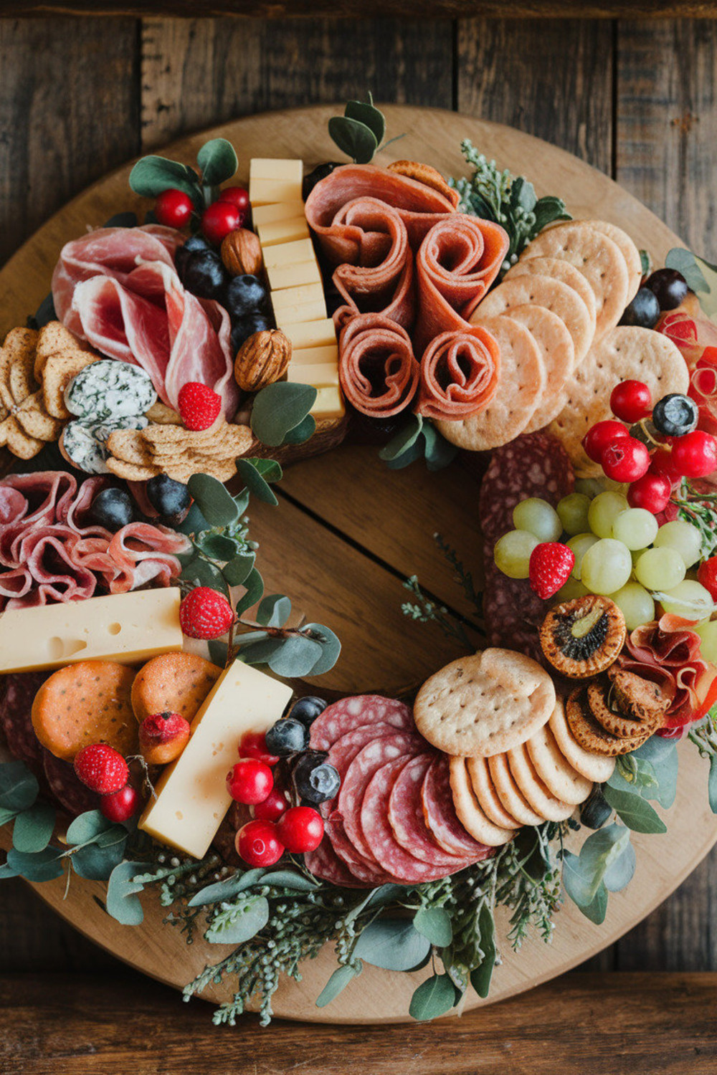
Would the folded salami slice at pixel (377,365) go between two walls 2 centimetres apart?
No
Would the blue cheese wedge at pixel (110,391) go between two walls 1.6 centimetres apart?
No
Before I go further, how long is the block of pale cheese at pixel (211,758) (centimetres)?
About 7.7 centimetres, I think.
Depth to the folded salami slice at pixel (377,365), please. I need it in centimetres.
50.0 centimetres, roughly.
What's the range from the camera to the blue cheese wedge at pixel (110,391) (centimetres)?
That's 47.4 centimetres.
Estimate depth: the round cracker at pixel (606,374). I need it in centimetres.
That's 48.5 centimetres.
